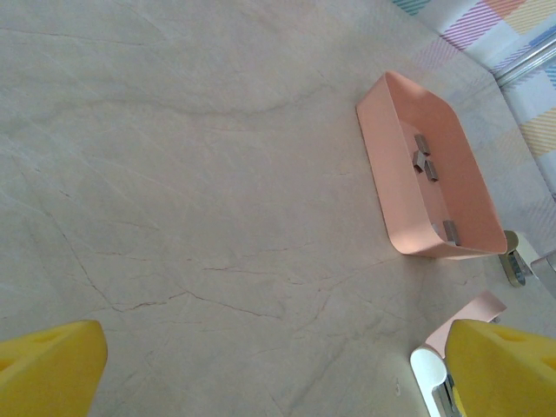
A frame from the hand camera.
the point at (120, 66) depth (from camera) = 21 cm.
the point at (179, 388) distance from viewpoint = 16 cm.
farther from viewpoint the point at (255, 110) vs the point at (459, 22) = The point at (459, 22).
